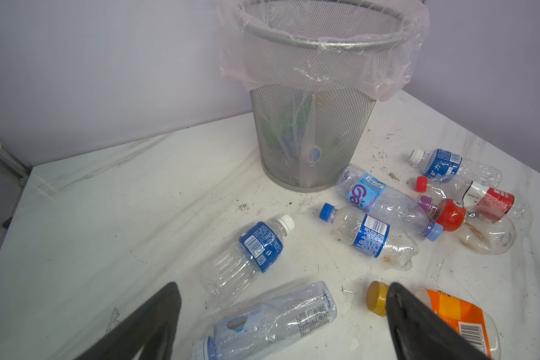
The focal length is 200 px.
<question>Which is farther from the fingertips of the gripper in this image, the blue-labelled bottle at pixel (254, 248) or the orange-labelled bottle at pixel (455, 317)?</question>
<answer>The orange-labelled bottle</answer>
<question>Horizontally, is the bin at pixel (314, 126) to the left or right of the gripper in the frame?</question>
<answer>Right</answer>
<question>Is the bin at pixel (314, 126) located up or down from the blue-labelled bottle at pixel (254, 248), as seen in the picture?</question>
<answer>Up</answer>
